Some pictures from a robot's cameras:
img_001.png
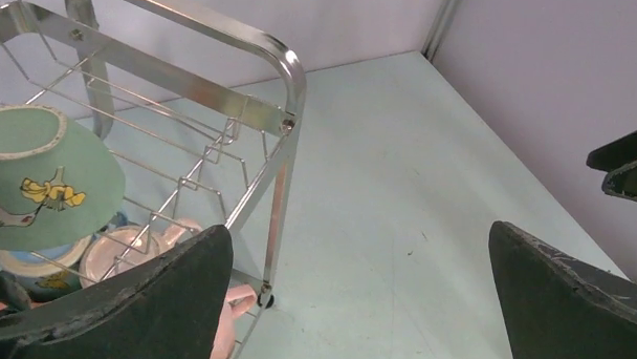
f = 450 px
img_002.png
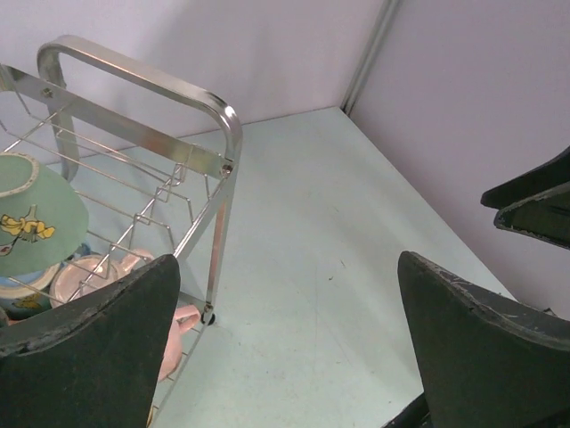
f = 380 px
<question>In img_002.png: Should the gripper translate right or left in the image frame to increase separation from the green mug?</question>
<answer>Right.</answer>
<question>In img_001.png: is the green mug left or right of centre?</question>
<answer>Left.</answer>
